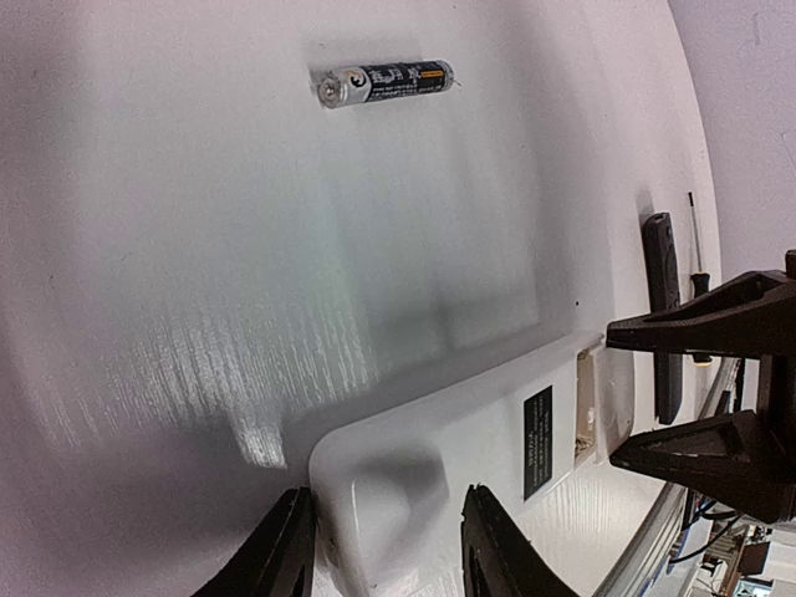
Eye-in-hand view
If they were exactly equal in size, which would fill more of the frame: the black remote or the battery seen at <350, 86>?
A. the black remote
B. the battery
B
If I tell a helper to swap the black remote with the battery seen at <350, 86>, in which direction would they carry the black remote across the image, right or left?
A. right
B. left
B
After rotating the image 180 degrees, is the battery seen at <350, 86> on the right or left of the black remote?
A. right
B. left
A
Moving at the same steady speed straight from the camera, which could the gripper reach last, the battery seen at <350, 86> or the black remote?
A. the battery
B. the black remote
B
